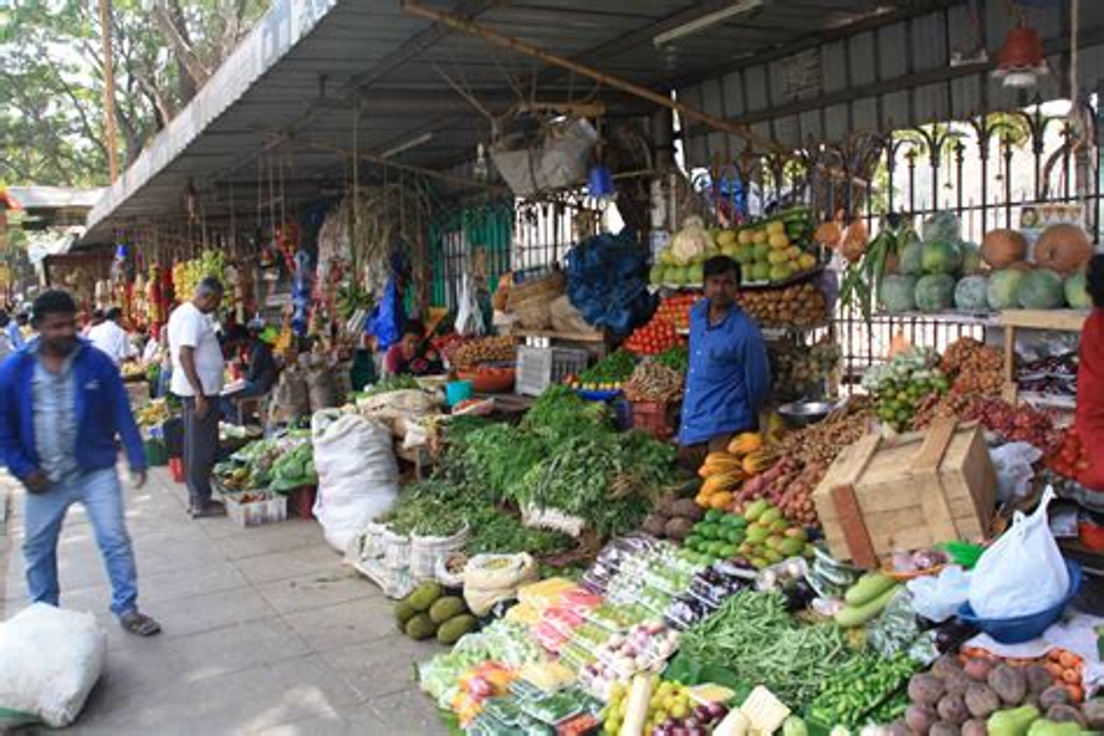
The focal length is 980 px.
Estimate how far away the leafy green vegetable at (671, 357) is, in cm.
689.5
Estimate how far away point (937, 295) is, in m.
4.879
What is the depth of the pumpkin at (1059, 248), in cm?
434.8
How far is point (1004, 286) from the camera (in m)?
4.480
